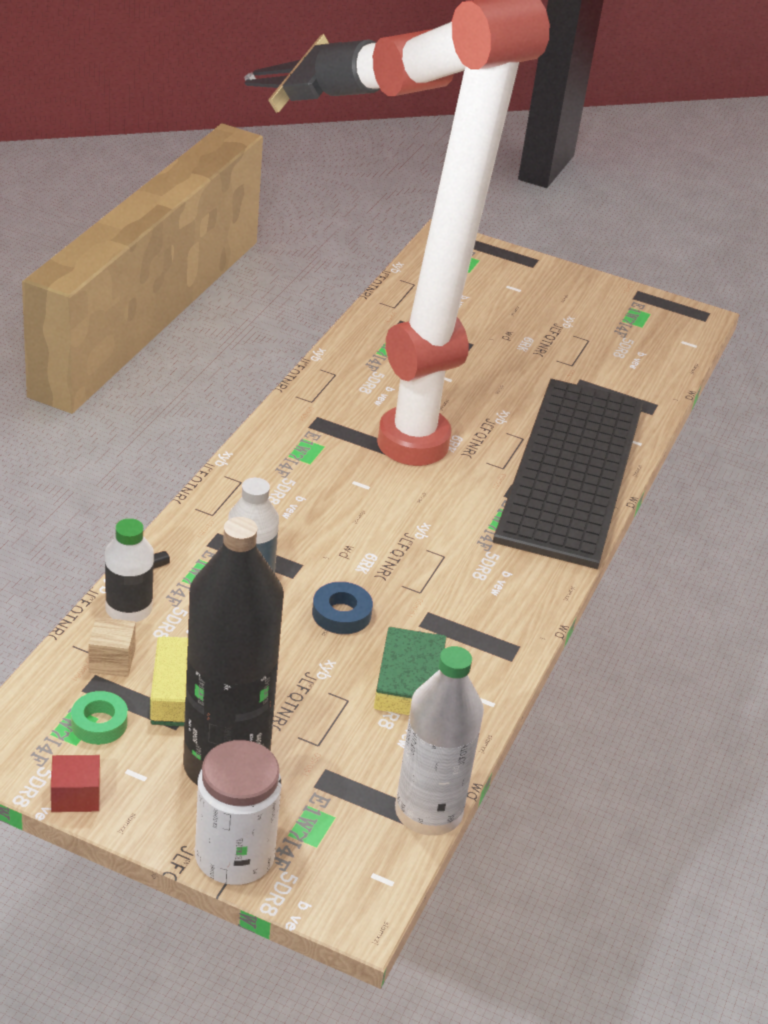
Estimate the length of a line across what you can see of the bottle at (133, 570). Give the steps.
Physical size ≈ 5.0 cm
Edges: (105, 570), (152, 570)
Size in pixels = 152 - 105 = 47 px
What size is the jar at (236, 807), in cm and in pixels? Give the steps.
Physical size ≈ 13.9 cm
Edges: (230, 883), (243, 740)
Size in pixels = sqrt((243 - 230)^2 + (883 - 740)^2) = 144 px
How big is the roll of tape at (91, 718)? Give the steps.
Physical size ≈ 5.6 cm
Edges: (71, 718), (127, 718)
Size in pixels = 127 - 71 = 56 px
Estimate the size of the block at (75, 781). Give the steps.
Physical size ≈ 5.4 cm
Edges: (75, 755), (75, 811)
Size in pixels = 811 - 755 = 56 px
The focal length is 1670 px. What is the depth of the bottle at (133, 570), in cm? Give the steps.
Distance from the camera = focal length * physical size / size in pixels = 1670 * 5.0 / 47 = 177.7 cm
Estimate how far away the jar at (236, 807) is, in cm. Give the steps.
Distance from the camera = focal length * physical size / size in pixels = 1670 * 13.9 / 144 = 161.2 cm
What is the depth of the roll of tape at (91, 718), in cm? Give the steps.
Distance from the camera = focal length * physical size / size in pixels = 1670 * 5.6 / 56 = 167.0 cm
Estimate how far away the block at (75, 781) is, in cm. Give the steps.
Distance from the camera = focal length * physical size / size in pixels = 1670 * 5.4 / 56 = 161.0 cm
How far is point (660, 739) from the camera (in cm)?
266.3
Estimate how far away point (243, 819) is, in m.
1.518
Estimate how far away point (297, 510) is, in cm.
202.3
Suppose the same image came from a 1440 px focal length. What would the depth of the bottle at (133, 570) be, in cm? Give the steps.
Distance from the camera = focal length * physical size / size in pixels = 1440 * 5.0 / 47 = 153.2 cm
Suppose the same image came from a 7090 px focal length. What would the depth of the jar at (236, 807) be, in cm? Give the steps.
Distance from the camera = focal length * physical size / size in pixels = 7090 * 13.9 / 144 = 684.4 cm
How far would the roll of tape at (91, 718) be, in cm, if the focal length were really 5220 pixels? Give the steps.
Distance from the camera = focal length * physical size / size in pixels = 5220 * 5.6 / 56 = 522.0 cm
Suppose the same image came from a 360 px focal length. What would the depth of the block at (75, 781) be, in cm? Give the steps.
Distance from the camera = focal length * physical size / size in pixels = 360 * 5.4 / 56 = 34.7 cm
